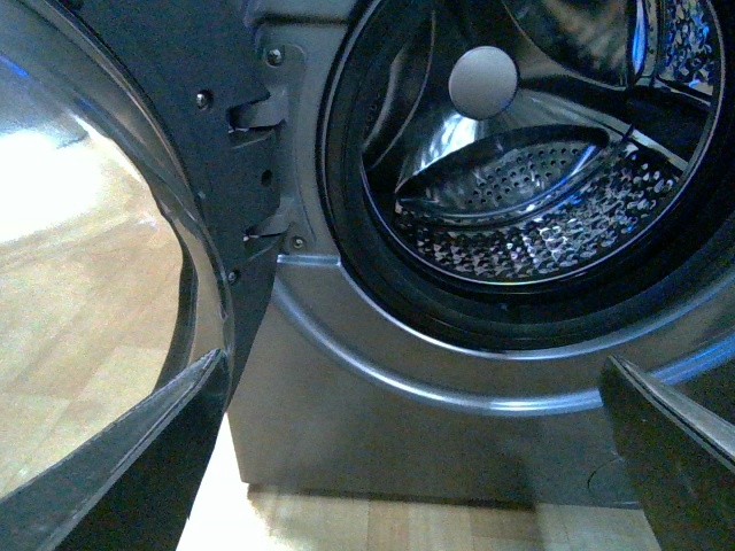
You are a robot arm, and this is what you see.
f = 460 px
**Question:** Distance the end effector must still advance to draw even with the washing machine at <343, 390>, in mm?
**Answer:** 294 mm in the pointing direction.

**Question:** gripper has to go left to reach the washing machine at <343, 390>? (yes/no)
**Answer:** yes

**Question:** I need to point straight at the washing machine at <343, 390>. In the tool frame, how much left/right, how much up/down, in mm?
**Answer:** You'd move 35 mm left and 285 mm down.

